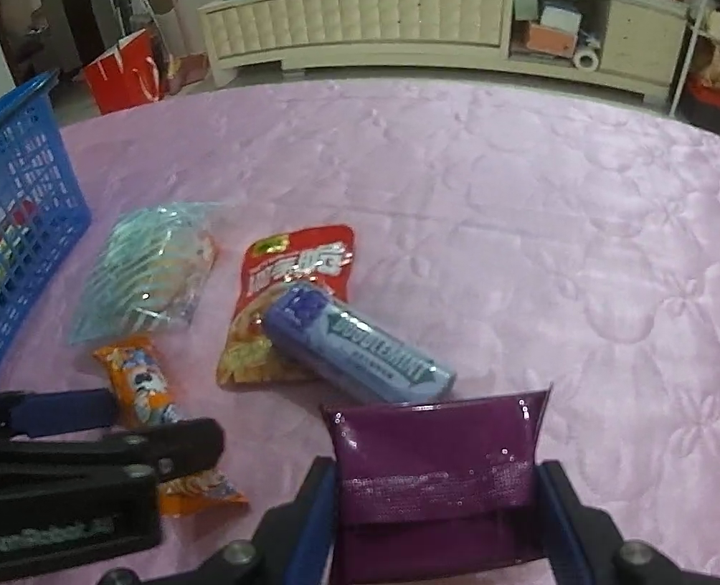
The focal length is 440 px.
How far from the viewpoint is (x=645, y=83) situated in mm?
1143

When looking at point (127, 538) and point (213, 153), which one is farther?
point (213, 153)

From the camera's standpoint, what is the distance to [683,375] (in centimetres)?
15.3

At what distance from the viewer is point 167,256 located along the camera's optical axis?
8.29 inches

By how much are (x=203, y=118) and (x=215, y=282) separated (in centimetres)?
23.4

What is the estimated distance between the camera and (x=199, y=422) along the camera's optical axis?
13.2 cm

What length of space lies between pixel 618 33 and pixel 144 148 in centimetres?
140.6

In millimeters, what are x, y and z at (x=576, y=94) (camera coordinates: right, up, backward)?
(682, 694, -1236)

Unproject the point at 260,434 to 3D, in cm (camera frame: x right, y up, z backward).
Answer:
(-4.2, -5.6, -16.8)

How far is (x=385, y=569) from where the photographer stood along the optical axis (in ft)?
0.32

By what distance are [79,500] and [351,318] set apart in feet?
0.39

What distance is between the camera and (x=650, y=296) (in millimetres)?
183

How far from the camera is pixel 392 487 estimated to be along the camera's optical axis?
0.346 ft

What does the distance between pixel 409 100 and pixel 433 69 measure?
4.124 ft

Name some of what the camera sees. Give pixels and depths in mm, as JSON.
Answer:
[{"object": "purple packet", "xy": [436, 470], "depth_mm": 106}]

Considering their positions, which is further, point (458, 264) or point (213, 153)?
point (213, 153)

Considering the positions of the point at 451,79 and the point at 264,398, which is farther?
the point at 451,79

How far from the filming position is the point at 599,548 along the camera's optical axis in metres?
0.07
